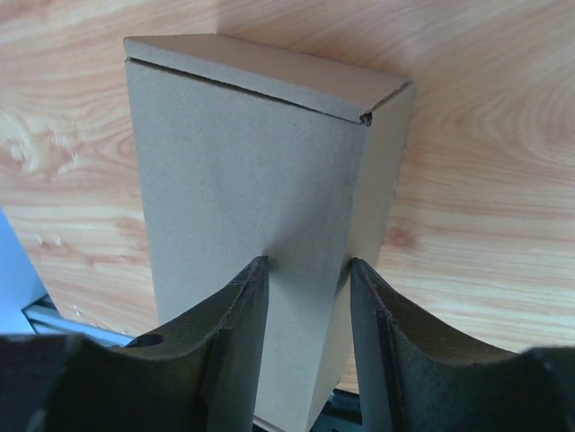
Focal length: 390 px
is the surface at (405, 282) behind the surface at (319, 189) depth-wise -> Yes.
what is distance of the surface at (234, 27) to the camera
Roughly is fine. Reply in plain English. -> Relative to the camera, the surface at (234, 27) sits at a depth of 17 cm.
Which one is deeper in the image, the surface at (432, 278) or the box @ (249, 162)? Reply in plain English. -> In terms of distance to the camera, between the box @ (249, 162) and the surface at (432, 278) the larger belongs to the surface at (432, 278).
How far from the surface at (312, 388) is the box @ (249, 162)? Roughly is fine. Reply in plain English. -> The 3D distance between the box @ (249, 162) and the surface at (312, 388) comes to 11 cm.
